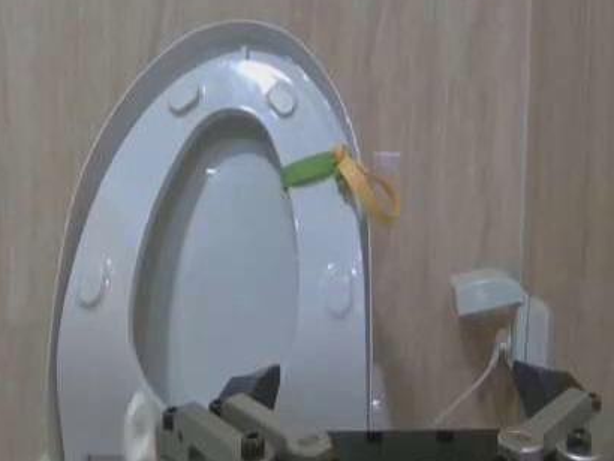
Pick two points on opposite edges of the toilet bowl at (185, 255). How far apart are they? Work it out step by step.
Real size ≈ 37.7 cm
Opposite edges: (61, 265), (367, 241)
Size in the image = √((367 − 61)² + (265 − 241)²) = 307 px
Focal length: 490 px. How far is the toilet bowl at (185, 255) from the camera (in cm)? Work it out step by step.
Distance from the camera = focal length × real size ÷ size in the image = 490 × 37.7 ÷ 307 = 60.2 cm
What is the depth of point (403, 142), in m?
0.905
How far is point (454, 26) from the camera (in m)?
0.911
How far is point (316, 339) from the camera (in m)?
0.544
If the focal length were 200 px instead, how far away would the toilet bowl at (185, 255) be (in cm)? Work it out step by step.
Distance from the camera = focal length × real size ÷ size in the image = 200 × 37.7 ÷ 307 = 24.6 cm
